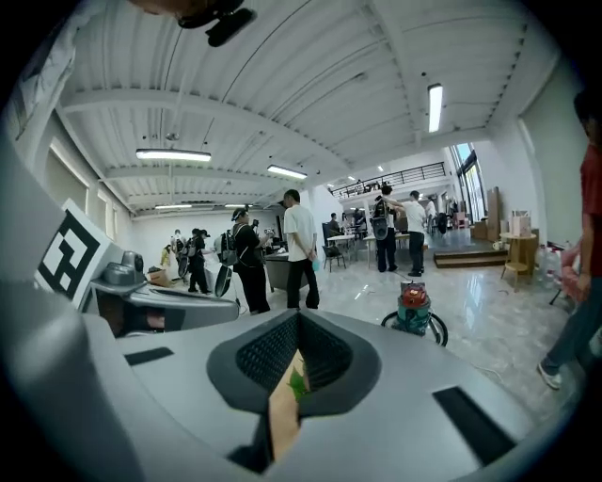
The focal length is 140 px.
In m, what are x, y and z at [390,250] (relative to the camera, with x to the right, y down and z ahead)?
(1.900, 0.246, 2.692)

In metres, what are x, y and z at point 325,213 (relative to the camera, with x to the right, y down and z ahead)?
(0.951, -0.971, 5.207)

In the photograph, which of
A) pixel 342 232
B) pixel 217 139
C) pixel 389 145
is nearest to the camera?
pixel 217 139

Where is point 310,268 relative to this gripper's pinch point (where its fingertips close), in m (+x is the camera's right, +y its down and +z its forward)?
(0.133, 0.306, 1.589)

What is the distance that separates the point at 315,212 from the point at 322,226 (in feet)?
1.830

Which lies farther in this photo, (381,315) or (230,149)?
(230,149)

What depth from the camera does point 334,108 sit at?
1691mm

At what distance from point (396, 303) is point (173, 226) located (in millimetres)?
6586

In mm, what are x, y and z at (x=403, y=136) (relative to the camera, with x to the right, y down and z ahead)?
(2266, -2280, 2317)

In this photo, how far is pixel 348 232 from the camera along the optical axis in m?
4.638

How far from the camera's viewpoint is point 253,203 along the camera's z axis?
17.443ft

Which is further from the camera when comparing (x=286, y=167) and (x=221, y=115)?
(x=286, y=167)

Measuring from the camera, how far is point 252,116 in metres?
1.566

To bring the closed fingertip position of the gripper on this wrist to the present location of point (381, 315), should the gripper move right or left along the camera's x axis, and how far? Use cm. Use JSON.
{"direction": "right", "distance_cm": 97.3}

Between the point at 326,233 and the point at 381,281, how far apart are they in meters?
2.788

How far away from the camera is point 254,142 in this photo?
2.302 metres

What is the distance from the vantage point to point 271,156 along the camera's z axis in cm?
293.2

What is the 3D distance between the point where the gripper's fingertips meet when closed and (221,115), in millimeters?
2230

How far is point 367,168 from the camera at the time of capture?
3.502m

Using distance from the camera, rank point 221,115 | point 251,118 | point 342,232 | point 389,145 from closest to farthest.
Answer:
point 221,115, point 251,118, point 389,145, point 342,232

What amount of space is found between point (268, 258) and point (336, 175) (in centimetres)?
322.0

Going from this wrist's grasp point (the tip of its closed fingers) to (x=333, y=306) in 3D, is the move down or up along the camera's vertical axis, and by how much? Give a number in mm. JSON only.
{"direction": "down", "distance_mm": 924}

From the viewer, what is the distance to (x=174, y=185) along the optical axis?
10.013ft

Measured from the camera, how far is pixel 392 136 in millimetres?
2403

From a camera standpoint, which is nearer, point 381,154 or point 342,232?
point 381,154

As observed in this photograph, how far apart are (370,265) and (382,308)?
1.974 metres

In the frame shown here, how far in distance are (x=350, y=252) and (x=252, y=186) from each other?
3.831 metres
